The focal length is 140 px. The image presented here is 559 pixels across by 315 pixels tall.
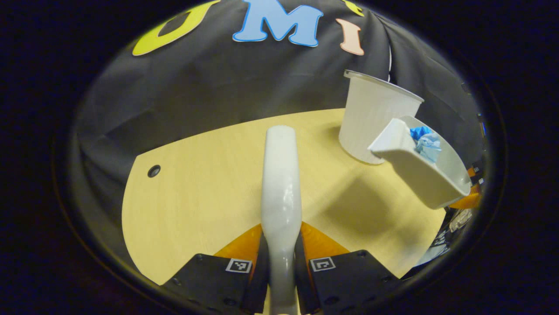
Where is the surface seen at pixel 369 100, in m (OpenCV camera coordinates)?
(0.202, -0.151, 0.239)

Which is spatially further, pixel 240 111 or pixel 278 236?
pixel 240 111

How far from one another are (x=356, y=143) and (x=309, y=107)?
32.1cm

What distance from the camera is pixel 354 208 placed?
0.237 metres

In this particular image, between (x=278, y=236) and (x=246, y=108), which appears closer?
(x=278, y=236)

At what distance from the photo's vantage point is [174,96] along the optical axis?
296mm

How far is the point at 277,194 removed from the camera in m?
0.118

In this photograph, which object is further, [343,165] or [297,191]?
[343,165]

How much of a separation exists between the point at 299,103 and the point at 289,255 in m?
0.566

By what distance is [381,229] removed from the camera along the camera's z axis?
192 millimetres

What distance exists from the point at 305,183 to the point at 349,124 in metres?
0.215

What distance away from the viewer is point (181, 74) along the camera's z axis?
0.258 metres

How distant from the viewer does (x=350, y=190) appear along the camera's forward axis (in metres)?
0.271

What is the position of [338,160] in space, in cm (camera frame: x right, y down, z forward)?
(15.5, 0.3, 34.3)

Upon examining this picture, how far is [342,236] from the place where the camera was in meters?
0.194

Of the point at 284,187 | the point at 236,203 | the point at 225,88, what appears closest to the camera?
the point at 284,187

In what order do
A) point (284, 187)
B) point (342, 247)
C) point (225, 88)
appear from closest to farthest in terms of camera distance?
point (342, 247) < point (284, 187) < point (225, 88)

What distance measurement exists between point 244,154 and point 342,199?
0.864 feet

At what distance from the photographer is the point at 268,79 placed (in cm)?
40.4

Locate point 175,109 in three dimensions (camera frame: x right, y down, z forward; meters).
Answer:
(-0.335, -0.184, 0.329)

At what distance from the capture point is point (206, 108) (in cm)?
38.6

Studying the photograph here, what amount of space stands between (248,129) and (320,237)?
422 mm

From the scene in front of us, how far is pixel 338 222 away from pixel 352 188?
0.099 meters
